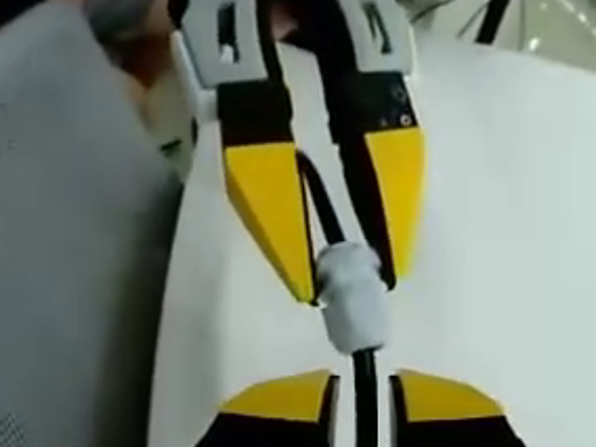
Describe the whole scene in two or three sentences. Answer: Two yellow and black gripper fingers reach down from the top toward a pale fitting with a black cable running through it. Another pair of yellow and black fingertips sits at the bottom edge, on either side of the cable. Behind them is a plain white surface, with a blurry grey area on the left and some clutter along the top.
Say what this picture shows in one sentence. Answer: A gripper with yellow and black fingers is at a small grey-white fitting on a black cable, with more yellow and black fingertips at the bottom edge.
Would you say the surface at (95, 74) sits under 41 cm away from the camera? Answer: Yep.
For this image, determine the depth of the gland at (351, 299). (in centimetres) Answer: 12.6
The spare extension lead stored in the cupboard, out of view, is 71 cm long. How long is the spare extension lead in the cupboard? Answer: The spare extension lead is 71 cm long.
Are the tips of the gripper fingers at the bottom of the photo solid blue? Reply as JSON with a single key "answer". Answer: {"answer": "no"}
